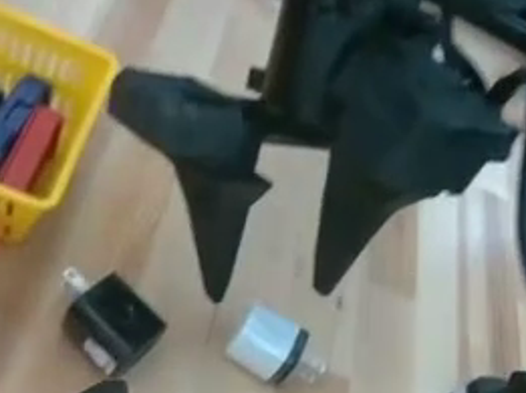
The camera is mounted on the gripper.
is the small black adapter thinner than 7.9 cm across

Yes.

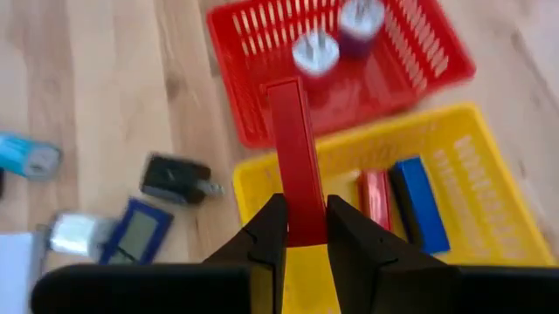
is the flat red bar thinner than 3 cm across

Yes.

